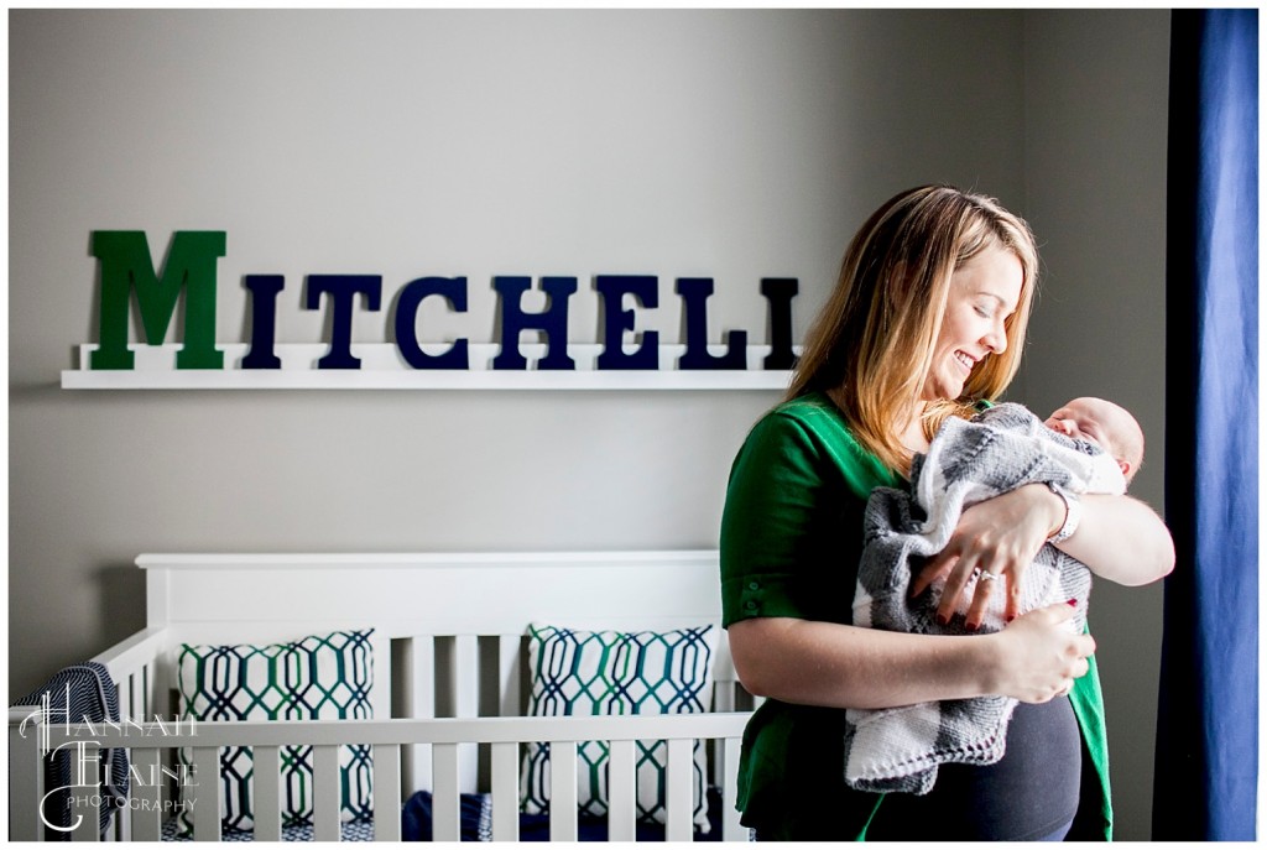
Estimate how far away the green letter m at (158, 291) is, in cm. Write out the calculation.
Edges: (180, 230), (180, 369)
True size ≈ 29.4 cm
Size in pixels = 369 - 230 = 139 px
Focal length ≈ 1030 px
Depth = focal length × true size / size in pixels = 1030 × 29.4 / 139 = 217.9 cm
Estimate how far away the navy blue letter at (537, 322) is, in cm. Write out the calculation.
Edges: (542, 277), (542, 370)
True size ≈ 20.0 cm
Size in pixels = 370 - 277 = 93 px
Depth = focal length × true size / size in pixels = 1030 × 20.0 / 93 = 221.5 cm
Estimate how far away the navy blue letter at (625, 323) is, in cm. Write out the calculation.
Edges: (626, 275), (626, 370)
True size ≈ 20.5 cm
Size in pixels = 370 - 275 = 95 px
Depth = focal length × true size / size in pixels = 1030 × 20.5 / 95 = 222.3 cm
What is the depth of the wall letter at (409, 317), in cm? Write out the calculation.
Edges: (431, 276), (431, 370)
True size ≈ 20.1 cm
Size in pixels = 370 - 276 = 94 px
Depth = focal length × true size / size in pixels = 1030 × 20.1 / 94 = 220.2 cm
